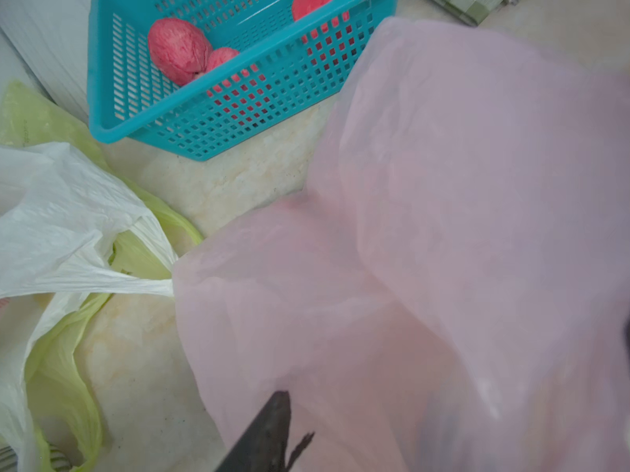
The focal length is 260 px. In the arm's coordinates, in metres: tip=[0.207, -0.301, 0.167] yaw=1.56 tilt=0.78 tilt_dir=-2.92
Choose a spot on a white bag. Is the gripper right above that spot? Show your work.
White bag: at (64, 207)
Where the gripper would land: (384, 357)
Error right in the picture ≈ -0.288 m
Error up in the picture ≈ 0.128 m
Picture right, in the arm's axes = (cos(yaw), sin(yaw)) = (cos(1.56), sin(1.56)) = (0.011, 1.000)
Picture up, in the arm's axes = (-sin(yaw), cos(yaw)) = (-1.000, 0.011)
Move = error right · picture right + error up · picture up = -0.288 · (0.011, 1.000) + 0.128 · (-1.000, 0.011) = (-0.131, -0.287) m
New position = tip + move = (0.207, -0.301) + (-0.131, -0.287) = (0.076, -0.588) m
Distance to move = √((-0.131)² + (-0.287)²) = 0.315 m
Lined up (within 0.02 m)? 0.315 ≥ 0.02, so no
